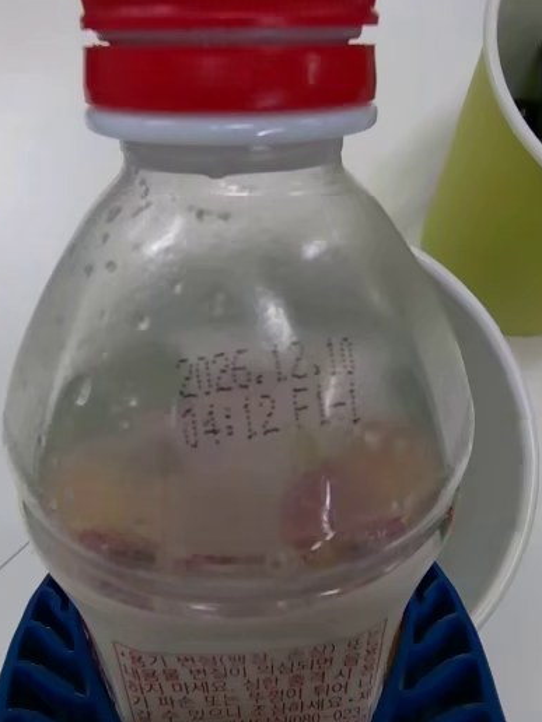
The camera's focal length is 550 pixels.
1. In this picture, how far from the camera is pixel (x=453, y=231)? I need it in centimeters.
38.8 centimeters or so.
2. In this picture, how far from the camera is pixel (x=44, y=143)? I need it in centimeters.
50.6 centimeters or so.
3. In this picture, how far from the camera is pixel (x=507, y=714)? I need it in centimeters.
39.9 centimeters or so.
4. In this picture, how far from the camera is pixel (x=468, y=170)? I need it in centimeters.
32.8 centimeters or so.
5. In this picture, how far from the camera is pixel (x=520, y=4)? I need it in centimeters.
32.3 centimeters or so.
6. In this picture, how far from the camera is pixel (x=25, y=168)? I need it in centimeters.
50.0 centimeters or so.
